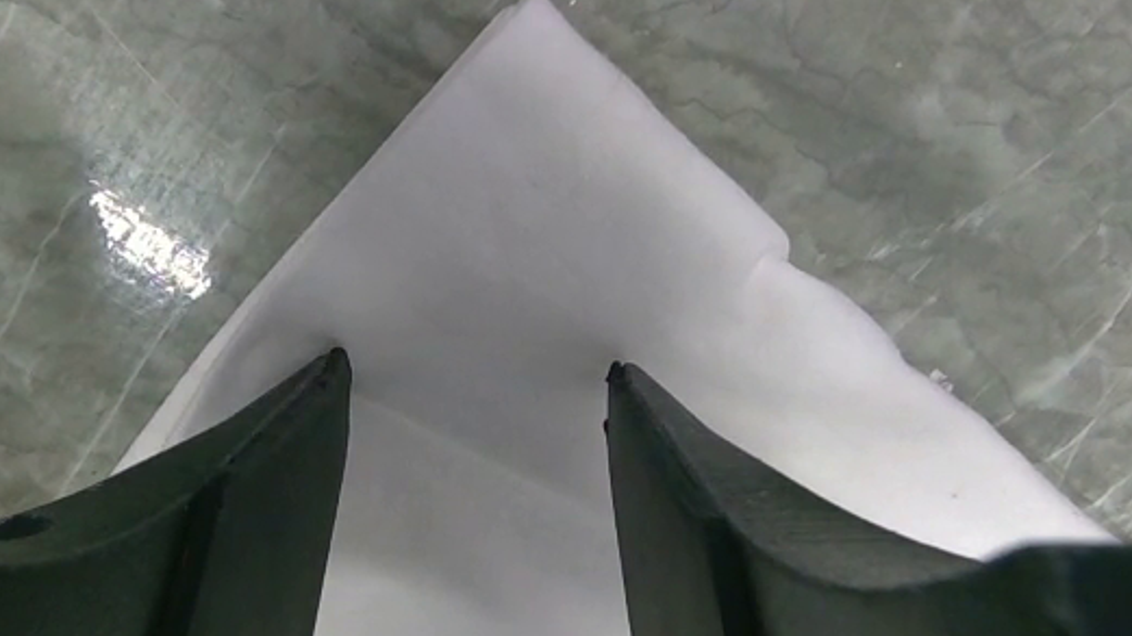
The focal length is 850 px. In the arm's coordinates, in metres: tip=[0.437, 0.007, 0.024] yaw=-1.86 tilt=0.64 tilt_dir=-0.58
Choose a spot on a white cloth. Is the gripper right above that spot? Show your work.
White cloth: at (535, 237)
Where the gripper would land: (469, 362)
Offset right in the picture ~ 0.012 m
Offset up in the picture ~ 0.023 m
Picture right, in the arm's axes = (cos(yaw), sin(yaw)) = (cos(-1.86), sin(-1.86)) = (-0.285, -0.958)
Picture up, in the arm's axes = (-sin(yaw), cos(yaw)) = (0.958, -0.285)
Move = offset right * picture right + offset up * picture up = 0.012 * (-0.285, -0.958) + 0.023 * (0.958, -0.285) = (0.019, -0.018) m
New position = tip + move = (0.437, 0.007) + (0.019, -0.018) = (0.456, -0.011) m
Distance to move = sqrt(0.019**2 + (-0.018)**2) = 0.026 m
Lined up (within 0.02 m)? 0.026 >= 0.02, so no
